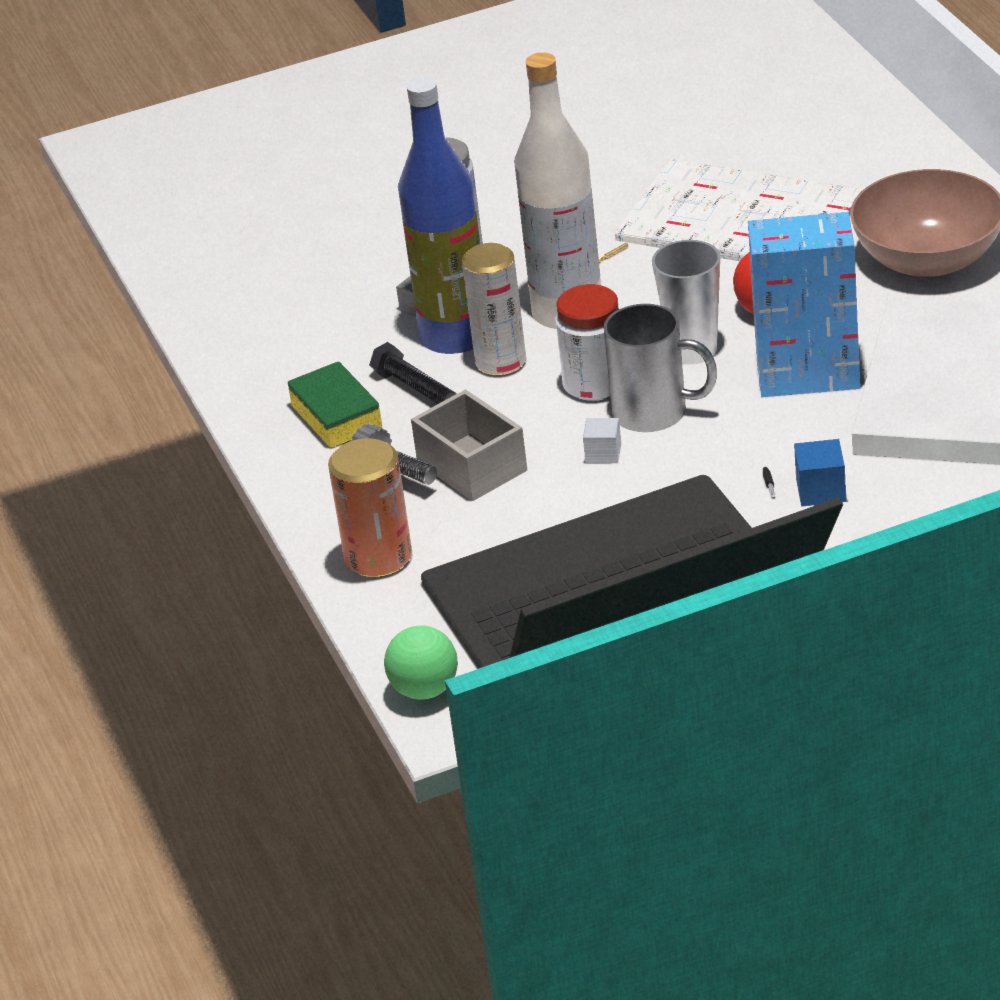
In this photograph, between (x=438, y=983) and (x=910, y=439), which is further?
(x=438, y=983)

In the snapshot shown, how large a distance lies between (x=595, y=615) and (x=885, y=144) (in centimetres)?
99.1

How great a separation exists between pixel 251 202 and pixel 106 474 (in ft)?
2.89

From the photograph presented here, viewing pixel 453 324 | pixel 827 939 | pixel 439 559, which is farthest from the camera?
pixel 453 324

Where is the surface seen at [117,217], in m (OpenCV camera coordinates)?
(-0.431, -0.319, 3.584)

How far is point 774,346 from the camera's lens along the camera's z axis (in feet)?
10.34

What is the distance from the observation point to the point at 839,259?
10.130 ft

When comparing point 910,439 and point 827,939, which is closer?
point 827,939

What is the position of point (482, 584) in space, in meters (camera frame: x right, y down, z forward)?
(-0.016, 0.079, 2.981)

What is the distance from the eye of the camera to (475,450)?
3.08 metres

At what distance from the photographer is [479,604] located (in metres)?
2.96

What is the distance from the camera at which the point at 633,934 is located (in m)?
2.71

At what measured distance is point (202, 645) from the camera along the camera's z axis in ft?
13.30

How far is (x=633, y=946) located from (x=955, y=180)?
104.6 cm

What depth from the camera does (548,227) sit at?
3243mm

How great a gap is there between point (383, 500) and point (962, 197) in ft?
2.60

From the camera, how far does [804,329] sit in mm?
3138
